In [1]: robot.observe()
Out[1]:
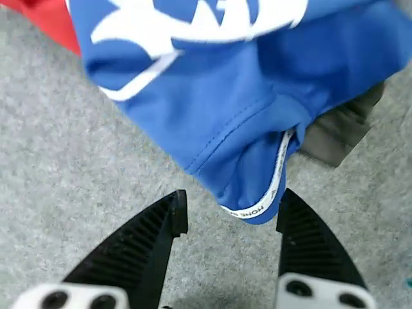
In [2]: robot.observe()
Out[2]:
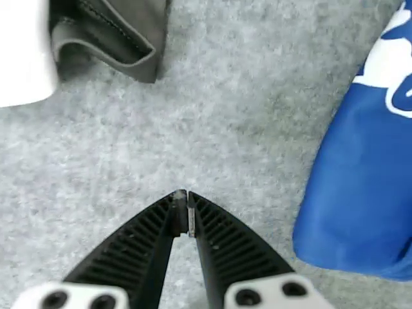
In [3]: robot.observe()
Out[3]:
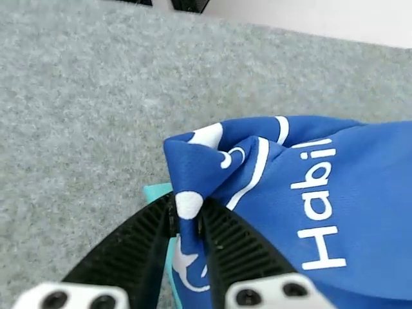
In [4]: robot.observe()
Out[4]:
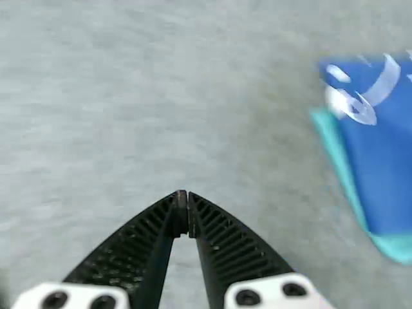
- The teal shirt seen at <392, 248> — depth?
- Approximately 23.8 cm
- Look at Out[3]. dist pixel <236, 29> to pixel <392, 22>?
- Approximately 29.5 cm
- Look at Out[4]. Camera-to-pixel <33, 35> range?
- Approximately 29.5 cm
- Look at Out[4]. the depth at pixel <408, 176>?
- Approximately 23.7 cm
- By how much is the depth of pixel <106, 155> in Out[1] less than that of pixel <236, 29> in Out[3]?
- 10.2 cm
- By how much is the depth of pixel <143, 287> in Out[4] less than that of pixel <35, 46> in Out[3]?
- 16.4 cm
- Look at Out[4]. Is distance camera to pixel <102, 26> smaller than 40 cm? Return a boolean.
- True
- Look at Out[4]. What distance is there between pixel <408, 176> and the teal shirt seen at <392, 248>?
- Approximately 5.9 cm
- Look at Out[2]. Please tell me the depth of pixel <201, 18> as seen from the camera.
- Approximately 15.0 cm
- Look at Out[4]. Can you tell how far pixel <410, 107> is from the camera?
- Approximately 25.7 cm
